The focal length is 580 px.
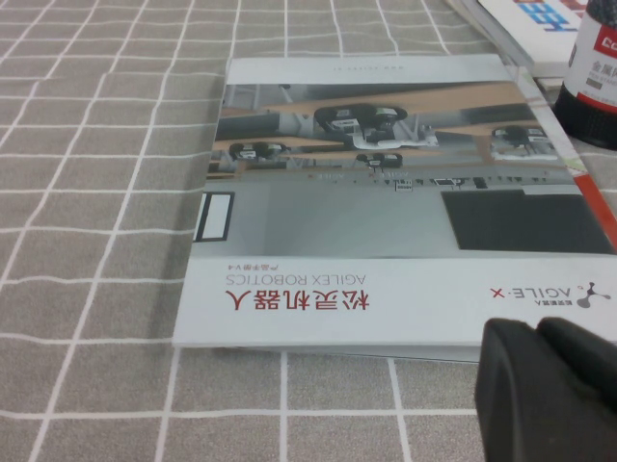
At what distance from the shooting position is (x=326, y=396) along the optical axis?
0.251 meters

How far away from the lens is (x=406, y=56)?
48.2cm

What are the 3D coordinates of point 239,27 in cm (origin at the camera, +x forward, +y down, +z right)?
(56.2, -20.0, -6.8)

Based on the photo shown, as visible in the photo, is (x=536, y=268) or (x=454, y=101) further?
(x=454, y=101)

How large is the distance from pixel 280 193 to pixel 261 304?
8.3 centimetres

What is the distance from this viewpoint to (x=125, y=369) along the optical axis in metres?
0.266

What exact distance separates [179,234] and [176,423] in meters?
0.122

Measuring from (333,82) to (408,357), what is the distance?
0.241m

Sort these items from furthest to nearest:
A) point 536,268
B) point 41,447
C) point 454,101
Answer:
point 454,101 → point 536,268 → point 41,447

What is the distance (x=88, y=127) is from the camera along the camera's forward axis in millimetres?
430

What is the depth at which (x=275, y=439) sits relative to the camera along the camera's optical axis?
0.238 meters

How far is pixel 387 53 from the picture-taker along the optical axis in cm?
49.8

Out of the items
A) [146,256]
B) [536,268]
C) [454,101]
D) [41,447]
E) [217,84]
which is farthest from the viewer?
[217,84]

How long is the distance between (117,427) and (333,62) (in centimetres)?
32.2

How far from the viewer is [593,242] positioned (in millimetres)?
290

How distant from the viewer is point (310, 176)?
343 millimetres

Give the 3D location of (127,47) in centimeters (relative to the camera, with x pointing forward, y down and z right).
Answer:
(53.6, -17.2, -16.6)

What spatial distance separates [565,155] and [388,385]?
7.85 inches

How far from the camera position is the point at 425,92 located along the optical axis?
414mm

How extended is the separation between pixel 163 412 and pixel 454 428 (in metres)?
0.121

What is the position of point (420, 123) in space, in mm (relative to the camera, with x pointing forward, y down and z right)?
(383, -74, 72)

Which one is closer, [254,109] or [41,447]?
[41,447]

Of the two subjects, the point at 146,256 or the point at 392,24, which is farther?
the point at 392,24
